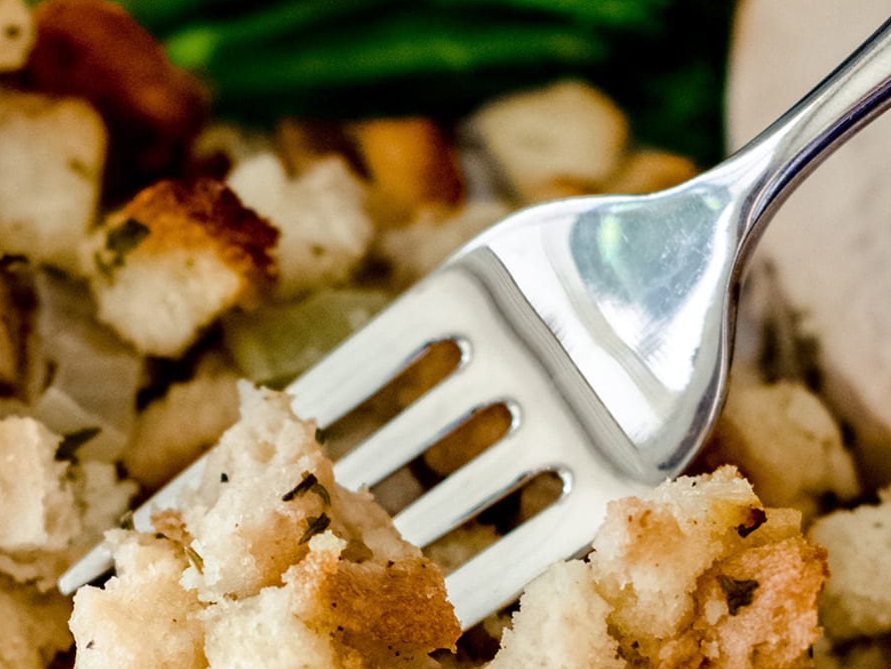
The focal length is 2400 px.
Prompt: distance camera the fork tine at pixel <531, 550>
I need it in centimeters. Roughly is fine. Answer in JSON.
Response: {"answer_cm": 22}

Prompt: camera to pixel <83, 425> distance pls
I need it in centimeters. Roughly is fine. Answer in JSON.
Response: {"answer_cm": 23}

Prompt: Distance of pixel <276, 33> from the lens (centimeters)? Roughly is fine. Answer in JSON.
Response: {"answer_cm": 28}

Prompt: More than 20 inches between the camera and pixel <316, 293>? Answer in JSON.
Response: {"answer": false}

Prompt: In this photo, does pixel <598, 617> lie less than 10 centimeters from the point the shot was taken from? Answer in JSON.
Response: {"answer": false}

